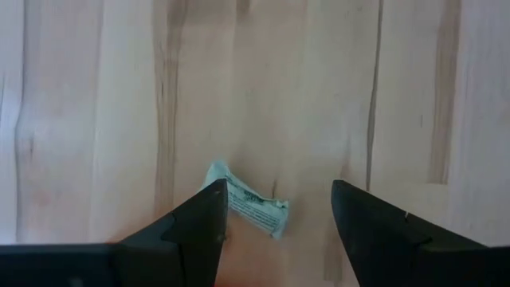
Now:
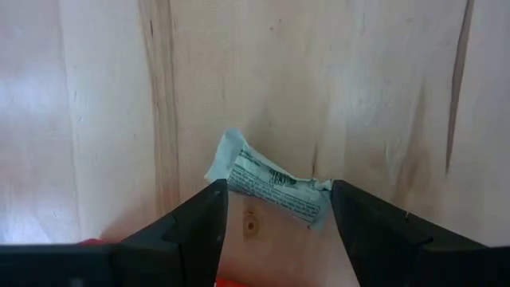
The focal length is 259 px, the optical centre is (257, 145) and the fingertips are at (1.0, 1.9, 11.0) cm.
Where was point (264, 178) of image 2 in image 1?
[240, 196]
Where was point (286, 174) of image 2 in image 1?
[256, 195]
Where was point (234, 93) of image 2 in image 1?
[219, 136]
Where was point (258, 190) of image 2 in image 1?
[234, 204]
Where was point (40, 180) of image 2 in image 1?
[62, 199]
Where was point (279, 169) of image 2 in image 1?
[251, 190]
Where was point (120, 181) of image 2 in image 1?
[127, 199]
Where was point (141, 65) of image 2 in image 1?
[152, 114]
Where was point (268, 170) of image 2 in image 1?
[243, 191]
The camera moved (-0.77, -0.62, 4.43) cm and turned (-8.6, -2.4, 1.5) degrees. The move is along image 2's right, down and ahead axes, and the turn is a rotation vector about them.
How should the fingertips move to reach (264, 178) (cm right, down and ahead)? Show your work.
Match in image 1: (240, 196)
Lens distortion: small
Corrected for the turn = (240, 196) rotated by (8.6, 2.4, -1.5) degrees = (252, 157)
Parallax in y = 157 - 178 = -21 px
Pixels from centre = 157 - 145 = 12 px
Depth = (focal length * move down - pixels from centre * move ahead) / parallax = (259 * (-0.62) - 12 * 4.43) / (-21) = (-160.58 - 53.16) / (-21) = -213.74 / (-21) = 10.2 cm
Right of the camera = (x - centre x) * depth / focal length = (264 - 257) * 10.2 / 259 = 0.3 cm
Down from the camera = (y - centre y) * depth / focal length = (178 - 145) * 10.2 / 259 = 1.3 cm
From the fingertips = (right, down, depth) - fingertips = (0.3, 1.3, 10.2) - (1.0, 1.9, 11.0) = (-0.7, -0.6, -0.8) cm
Between the fingers? yes
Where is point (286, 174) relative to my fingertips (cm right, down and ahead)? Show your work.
Match in image 1: (256, 195)
Lens distortion: small
Corrected for the turn = (256, 195) rotated by (8.6, 2.4, -1.5) degrees = (268, 155)
Parallax in y = 155 - 174 = -19 px
Pixels from centre = 155 - 145 = 10 px
Depth = (focal length * move down - pixels from centre * move ahead) / parallax = (259 * (-0.62) - 10 * 4.43) / (-19) = (-160.58 - 44.3) / (-19) = -204.88 / (-19) = 10.8 cm
Right of the camera = (x - centre x) * depth / focal length = (286 - 257) * 10.8 / 259 = 1.2 cm
Down from the camera = (y - centre y) * depth / focal length = (174 - 145) * 10.8 / 259 = 1.2 cm
From the fingertips = (right, down, depth) - fingertips = (1.2, 1.2, 10.8) - (1.0, 1.9, 11.0) = (0.2, -0.7, -0.2) cm
Between the fingers? yes
